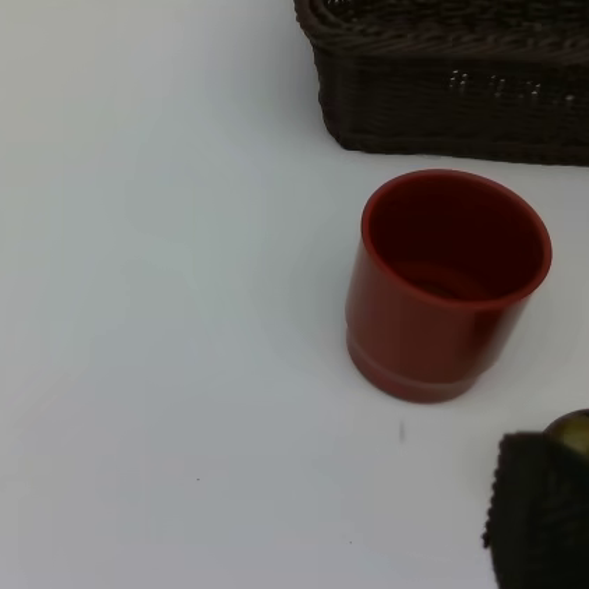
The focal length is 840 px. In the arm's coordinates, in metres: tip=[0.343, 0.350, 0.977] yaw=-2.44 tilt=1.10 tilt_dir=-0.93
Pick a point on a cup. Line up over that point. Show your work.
Cup: pixel (452, 261)
Where the gripper would land: below the image
Error right in the image ≈ 0.154 m
Error up in the image ≈ 0.216 m
Image right, in the arm's axes = (cos(yaw), sin(yaw)) = (cos(-2.44), sin(-2.44)) = (-0.764, -0.645)
Image up, in the arm's axes = (-sin(yaw), cos(yaw)) = (0.645, -0.764)
Move = error right × image right + error up × image up = 0.154 × (-0.764, -0.645) + 0.216 × (0.645, -0.764) = (0.022, -0.264) m
New position = tip + move = (0.343, 0.350) + (0.022, -0.264) = (0.365, 0.086) m
Length of the move = √(0.022² + (-0.264)²) = 0.265 m
Lined up to begin with (within 0.02 m)? 0.265 ≥ 0.02, so no
